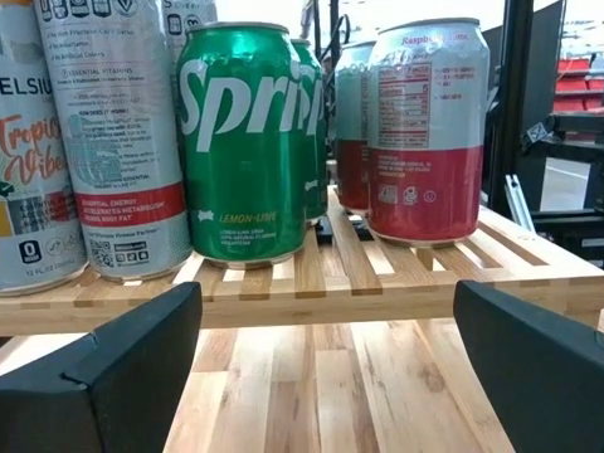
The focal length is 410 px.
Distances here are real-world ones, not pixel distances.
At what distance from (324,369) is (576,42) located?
17.800ft

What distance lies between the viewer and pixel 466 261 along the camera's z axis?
22.5cm

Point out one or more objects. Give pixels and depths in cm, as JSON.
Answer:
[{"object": "red-and-white can", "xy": [424, 126], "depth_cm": 21.7}, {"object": "green can", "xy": [248, 140], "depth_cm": 19.7}]

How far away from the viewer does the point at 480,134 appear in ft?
0.745

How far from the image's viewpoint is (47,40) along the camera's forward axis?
179 mm

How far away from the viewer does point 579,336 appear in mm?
73

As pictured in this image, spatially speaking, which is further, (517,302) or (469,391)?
(469,391)

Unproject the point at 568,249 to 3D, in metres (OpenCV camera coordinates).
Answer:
(0.520, 0.046, 0.800)

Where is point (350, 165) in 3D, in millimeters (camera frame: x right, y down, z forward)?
(36, -46, 308)

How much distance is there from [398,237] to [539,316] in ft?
0.526

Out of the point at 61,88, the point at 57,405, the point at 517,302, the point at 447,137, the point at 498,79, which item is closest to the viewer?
the point at 57,405

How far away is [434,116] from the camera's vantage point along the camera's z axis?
0.704ft

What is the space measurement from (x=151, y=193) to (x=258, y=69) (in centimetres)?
8.0

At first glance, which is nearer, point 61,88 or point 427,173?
point 61,88

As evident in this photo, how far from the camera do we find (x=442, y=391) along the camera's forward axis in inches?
14.55

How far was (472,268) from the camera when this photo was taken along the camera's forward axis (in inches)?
8.49

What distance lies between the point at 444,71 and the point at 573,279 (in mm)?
121

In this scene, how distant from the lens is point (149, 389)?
0.249 ft
